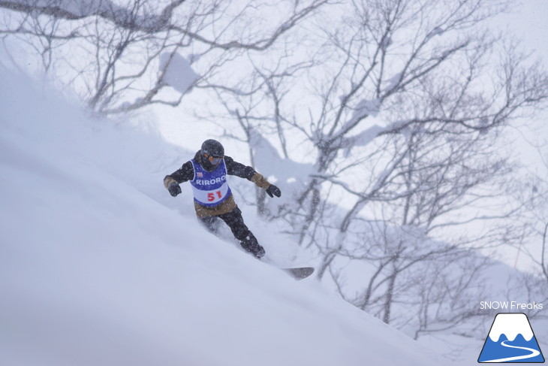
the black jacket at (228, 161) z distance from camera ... 423.3 centimeters
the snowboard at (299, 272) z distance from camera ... 452.7 centimeters
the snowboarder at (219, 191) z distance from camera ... 423.6 centimeters
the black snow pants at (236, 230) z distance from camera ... 443.0 centimeters
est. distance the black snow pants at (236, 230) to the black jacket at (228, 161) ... 86.3 centimeters
